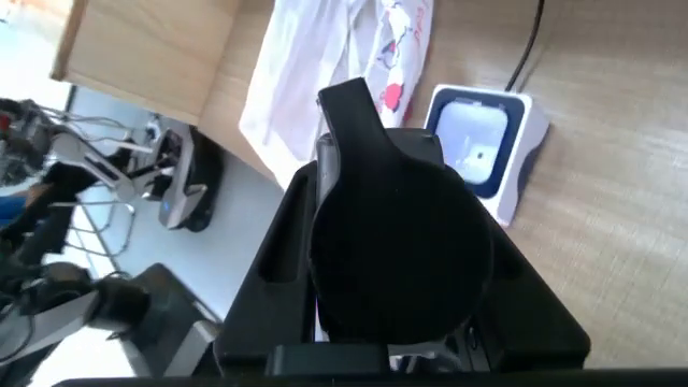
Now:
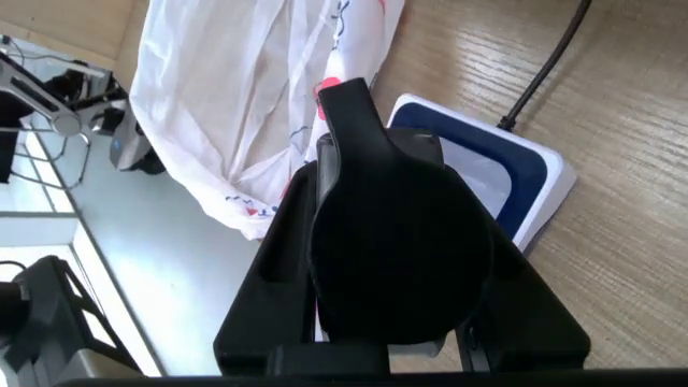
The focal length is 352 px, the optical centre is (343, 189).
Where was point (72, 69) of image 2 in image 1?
[123, 147]
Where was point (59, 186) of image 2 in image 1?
[104, 253]
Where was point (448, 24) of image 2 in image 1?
[459, 52]
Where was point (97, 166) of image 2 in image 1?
[144, 229]
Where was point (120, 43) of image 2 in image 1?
[204, 104]
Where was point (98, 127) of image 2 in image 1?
[148, 193]
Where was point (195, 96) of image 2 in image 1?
[283, 122]
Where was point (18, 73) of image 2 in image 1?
[90, 150]
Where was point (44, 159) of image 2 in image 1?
[91, 231]
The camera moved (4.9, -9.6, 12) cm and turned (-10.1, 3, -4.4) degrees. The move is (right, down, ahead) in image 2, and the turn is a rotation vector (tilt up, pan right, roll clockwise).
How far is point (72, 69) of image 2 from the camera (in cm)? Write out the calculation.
Same point in image 1: (123, 147)
Lens distortion: small
Corrected for the turn = (123, 147) rotated by (10.1, -3, 4.4) degrees = (93, 60)
Shift in x = 93 - 72 = 21 px
Pixels from centre = 93 - 343 = -250 px
Depth = (focal length × move right - pixels from centre × move ahead) / shift = (352 × 4.9 - (-250) × 12) / 21 = (1724.8 - (-3000)) / 21 = 4724.8 / 21 = 225.0 cm
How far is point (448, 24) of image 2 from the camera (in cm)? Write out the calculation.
Same point in image 1: (459, 52)
Lens distortion: small
Corrected for the turn = (459, 52) rotated by (10.1, -3, 4.4) degrees = (461, -13)
Shift in y = -13 - 24 = -37 px
Pixels from centre = -13 - 189 = -202 px
Depth = (focal length × move down - pixels from centre × move ahead) / shift = (352 × (-9.6) - (-202) × 12) / (-37) = (-3379.2 - (-2424)) / (-37) = -955.2 / (-37) = 25.8 cm
